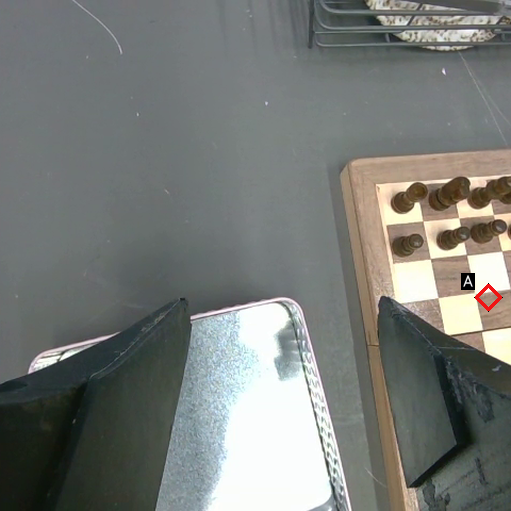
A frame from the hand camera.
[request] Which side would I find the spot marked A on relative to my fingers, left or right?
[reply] right
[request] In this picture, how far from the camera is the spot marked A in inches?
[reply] 12.4
